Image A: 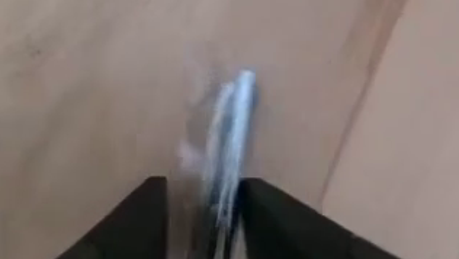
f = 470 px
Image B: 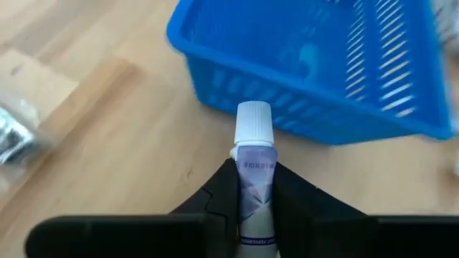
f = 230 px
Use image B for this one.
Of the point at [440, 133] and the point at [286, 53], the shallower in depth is the point at [440, 133].
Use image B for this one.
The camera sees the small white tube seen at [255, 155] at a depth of 89 mm.
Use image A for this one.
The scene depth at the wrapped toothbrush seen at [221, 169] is 112 mm.
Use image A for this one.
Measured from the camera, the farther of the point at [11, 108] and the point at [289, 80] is the point at [289, 80].
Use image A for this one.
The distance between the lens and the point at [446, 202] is 138 mm.
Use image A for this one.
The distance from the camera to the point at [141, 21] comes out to 105 mm.
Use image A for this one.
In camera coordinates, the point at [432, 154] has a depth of 136 mm.
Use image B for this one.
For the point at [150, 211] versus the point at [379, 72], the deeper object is the point at [379, 72].
